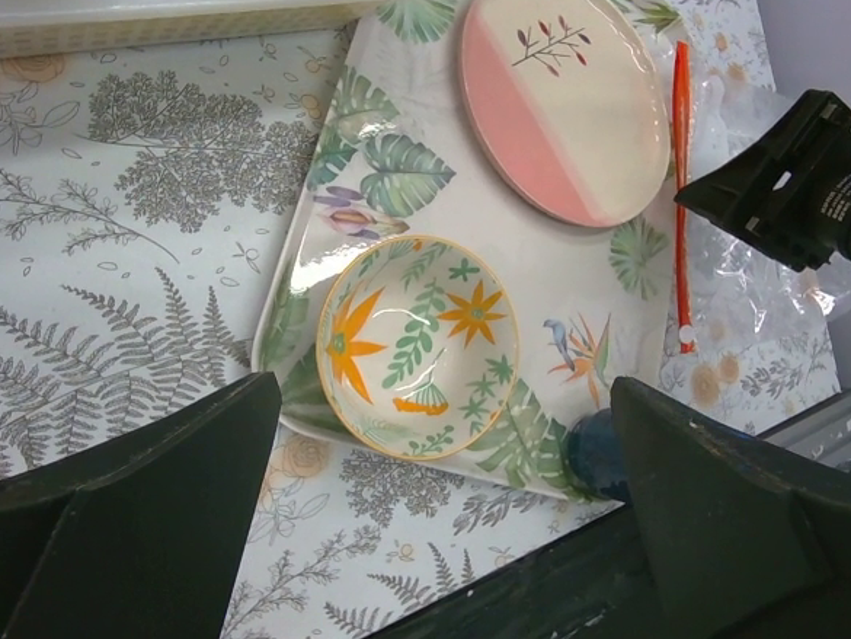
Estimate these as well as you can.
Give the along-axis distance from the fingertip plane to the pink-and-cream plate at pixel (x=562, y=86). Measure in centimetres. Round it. 34 cm
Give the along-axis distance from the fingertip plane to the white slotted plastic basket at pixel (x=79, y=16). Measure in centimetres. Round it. 13 cm
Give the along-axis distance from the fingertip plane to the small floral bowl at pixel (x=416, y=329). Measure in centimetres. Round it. 14 cm
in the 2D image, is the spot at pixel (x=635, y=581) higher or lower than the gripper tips lower
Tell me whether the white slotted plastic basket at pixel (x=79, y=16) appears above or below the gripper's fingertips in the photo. above
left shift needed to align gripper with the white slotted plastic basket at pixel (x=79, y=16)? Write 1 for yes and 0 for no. 1
